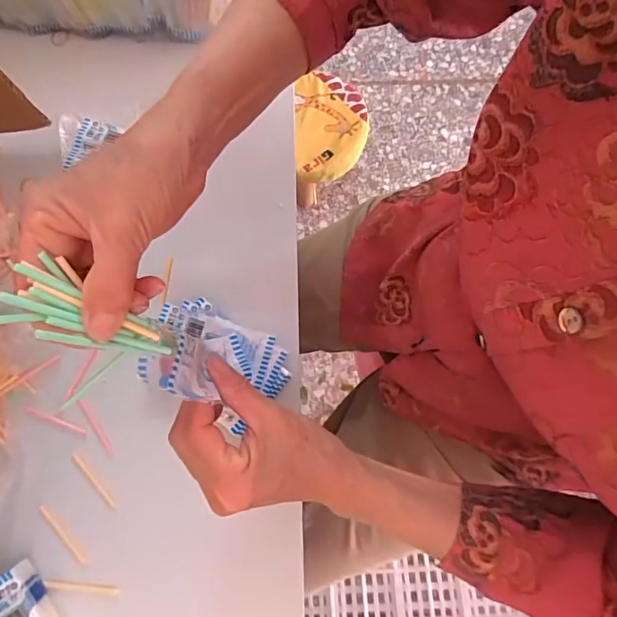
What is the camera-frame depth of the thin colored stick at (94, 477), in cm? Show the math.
Edges: (73, 453), (114, 508)
Physical size parallel to the image plane ≈ 5.7 cm
Size in the image = √((114 − 73)² + (508 − 453)²) = 69 px
Focal length ≈ 460 px
Distance from the camera = focal length × physical size / size in the image = 460 × 5.7 / 69 = 38.0 cm
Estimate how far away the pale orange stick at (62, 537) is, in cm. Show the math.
Edges: (41, 505), (86, 565)
Physical size parallel to the image plane ≈ 5.9 cm
Size in the image = √((86 − 41)² + (565 − 505)²) = 75 px
Distance from the camera = focal length × physical size / size in the image = 460 × 5.9 / 75 = 36.2 cm
